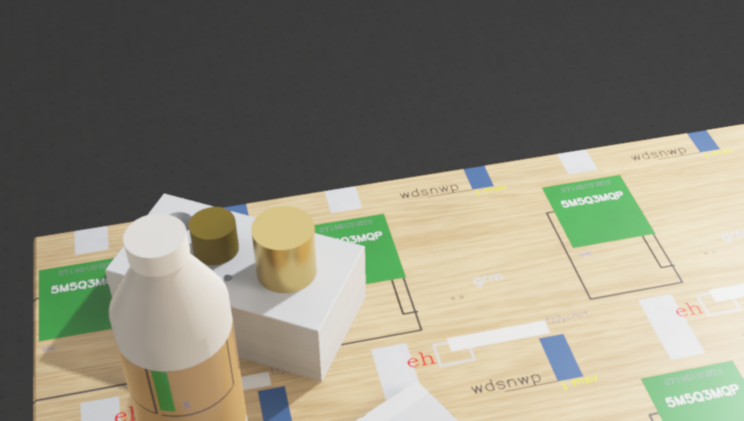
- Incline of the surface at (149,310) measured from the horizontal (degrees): 62
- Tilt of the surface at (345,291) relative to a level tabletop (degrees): 89
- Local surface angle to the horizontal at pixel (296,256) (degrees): 90
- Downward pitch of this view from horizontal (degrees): 43
